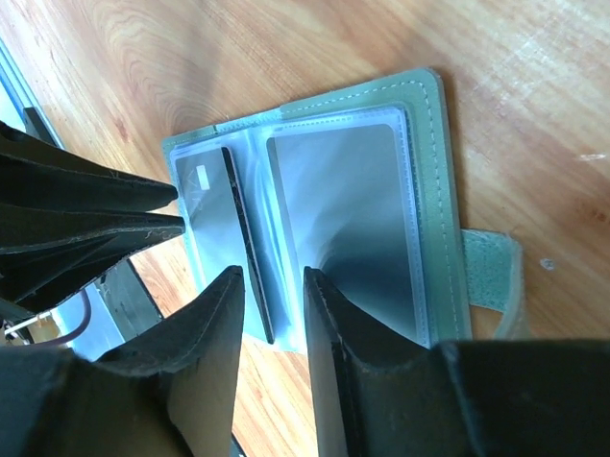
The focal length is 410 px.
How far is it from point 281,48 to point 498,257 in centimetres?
9.4

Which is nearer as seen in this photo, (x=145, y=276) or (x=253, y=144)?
(x=253, y=144)

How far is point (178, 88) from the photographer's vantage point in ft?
0.638

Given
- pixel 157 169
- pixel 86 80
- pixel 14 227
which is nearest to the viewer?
pixel 14 227

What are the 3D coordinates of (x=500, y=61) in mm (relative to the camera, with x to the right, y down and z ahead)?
(43, -37, 93)

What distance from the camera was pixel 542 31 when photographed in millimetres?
86

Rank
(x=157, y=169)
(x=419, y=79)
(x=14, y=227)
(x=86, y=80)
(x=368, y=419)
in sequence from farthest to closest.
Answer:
(x=86, y=80)
(x=157, y=169)
(x=14, y=227)
(x=419, y=79)
(x=368, y=419)

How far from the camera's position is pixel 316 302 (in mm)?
106

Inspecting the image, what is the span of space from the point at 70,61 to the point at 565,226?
330mm

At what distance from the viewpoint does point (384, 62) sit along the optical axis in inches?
4.44

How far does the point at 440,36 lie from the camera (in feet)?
0.329

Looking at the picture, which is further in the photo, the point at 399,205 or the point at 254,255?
the point at 254,255

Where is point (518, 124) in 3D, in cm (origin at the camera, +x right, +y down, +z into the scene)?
(4.7, -2.3, 9.4)

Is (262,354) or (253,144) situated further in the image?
(262,354)

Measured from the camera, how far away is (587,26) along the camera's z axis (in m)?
0.081

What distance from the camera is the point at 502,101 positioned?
0.095 metres

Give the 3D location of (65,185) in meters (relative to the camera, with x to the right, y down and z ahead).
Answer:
(-0.098, -0.017, 0.161)

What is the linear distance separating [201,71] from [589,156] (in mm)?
146

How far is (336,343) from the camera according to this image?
78 mm

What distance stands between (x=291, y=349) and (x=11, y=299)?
11.7cm

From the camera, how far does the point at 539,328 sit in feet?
0.346

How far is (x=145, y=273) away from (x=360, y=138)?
24.7cm
